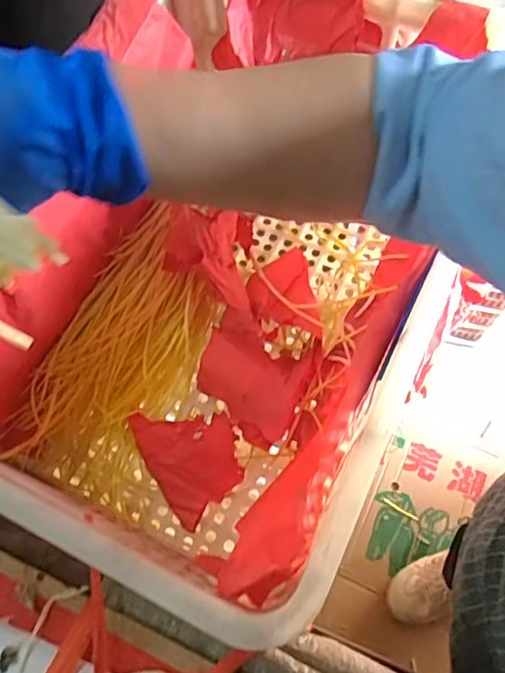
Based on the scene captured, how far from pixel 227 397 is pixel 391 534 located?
2.287ft

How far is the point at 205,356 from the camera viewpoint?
2.344 feet

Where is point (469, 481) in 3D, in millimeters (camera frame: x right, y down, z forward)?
(480, 317, 1244)

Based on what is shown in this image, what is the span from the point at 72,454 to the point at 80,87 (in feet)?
1.682

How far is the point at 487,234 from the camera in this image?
0.255 metres

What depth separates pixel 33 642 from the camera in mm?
394

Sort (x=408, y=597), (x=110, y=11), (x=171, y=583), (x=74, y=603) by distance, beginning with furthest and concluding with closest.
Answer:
(x=408, y=597) → (x=110, y=11) → (x=74, y=603) → (x=171, y=583)

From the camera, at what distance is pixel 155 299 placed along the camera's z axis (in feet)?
2.309

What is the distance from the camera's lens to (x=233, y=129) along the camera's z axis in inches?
10.76

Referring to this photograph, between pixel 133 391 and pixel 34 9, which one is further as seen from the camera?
pixel 34 9

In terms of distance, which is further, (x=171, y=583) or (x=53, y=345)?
(x=53, y=345)

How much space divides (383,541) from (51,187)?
1.131m

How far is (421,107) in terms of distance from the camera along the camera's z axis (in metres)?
0.283

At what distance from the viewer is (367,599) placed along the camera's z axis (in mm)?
1141

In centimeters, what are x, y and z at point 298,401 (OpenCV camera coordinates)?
(5.8, 7.8, 69.6)

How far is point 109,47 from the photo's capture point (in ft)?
1.826

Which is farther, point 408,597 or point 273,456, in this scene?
point 408,597

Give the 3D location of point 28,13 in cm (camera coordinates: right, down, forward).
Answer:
(-34.1, -49.5, 84.1)

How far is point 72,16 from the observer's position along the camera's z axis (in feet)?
2.804

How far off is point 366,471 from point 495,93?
0.240m

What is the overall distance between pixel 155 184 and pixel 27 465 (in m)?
0.522

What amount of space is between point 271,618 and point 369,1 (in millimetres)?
589

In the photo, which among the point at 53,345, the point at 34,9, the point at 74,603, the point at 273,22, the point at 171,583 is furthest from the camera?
the point at 34,9
